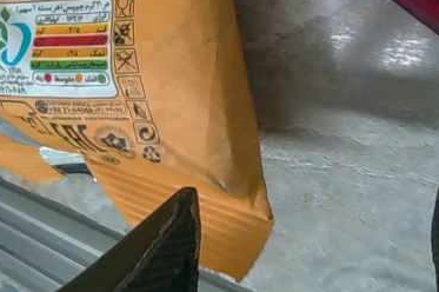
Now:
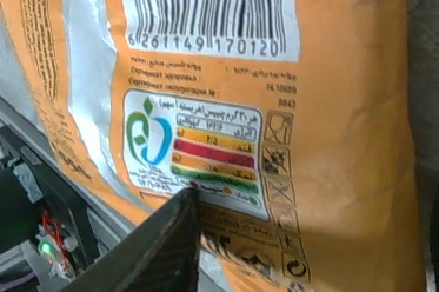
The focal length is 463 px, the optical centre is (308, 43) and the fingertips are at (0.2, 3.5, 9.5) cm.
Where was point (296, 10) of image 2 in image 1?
out of view
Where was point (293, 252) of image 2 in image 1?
[142, 119]
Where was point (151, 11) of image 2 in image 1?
out of view
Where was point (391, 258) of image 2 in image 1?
[220, 96]
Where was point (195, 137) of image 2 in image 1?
[57, 31]
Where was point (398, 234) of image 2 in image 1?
[226, 77]
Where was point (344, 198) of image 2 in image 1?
[178, 52]
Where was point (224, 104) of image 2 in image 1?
out of view
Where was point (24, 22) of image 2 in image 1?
out of view
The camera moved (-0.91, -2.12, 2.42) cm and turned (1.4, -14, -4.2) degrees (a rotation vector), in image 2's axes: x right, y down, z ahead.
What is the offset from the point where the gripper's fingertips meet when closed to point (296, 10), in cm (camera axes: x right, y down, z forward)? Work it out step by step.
Same point in image 1: out of view, so can't triangulate
Estimated depth ≈ 7.7 cm
Right of the camera = (x − centre x) × depth ÷ focal length = (296 − 308) × 7.7 ÷ 463 = -0.2 cm
Down from the camera = (y − centre y) × depth ÷ focal length = (10 − 43) × 7.7 ÷ 463 = -0.5 cm
Offset = (right, down, depth) − fingertips = (-0.2, -0.5, 7.7) − (0.2, 3.5, 9.5) = (-0.4, -4.0, -1.8) cm
Is that point where the fingertips would close? no
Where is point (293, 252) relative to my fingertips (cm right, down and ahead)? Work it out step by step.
Same point in image 1: (142, 119)
Lens distortion: small
With the camera's turn undone = (142, 119) rotated by (-1.4, 14, 4.2) degrees = (256, 118)
Parallax in y = 118 − 252 = -134 px
Pixels from centre = 118 − 43 = 75 px
Depth = (focal length × move down − pixels from centre × move ahead) ÷ parallax = (463 × (-2.12) − 75 × 2.42) ÷ (-134) = (-981.56 − 181.5) ÷ (-134) = -1163.06 ÷ (-134) = 8.7 cm
Right of the camera = (x − centre x) × depth ÷ focal length = (293 − 308) × 8.7 ÷ 463 = -0.3 cm
Down from the camera = (y − centre y) × depth ÷ focal length = (252 − 43) × 8.7 ÷ 463 = 3.9 cm
Offset = (right, down, depth) − fingertips = (-0.3, 3.9, 8.7) − (0.2, 3.5, 9.5) = (-0.5, 0.4, -0.8) cm
Is that point where the fingertips would close? yes
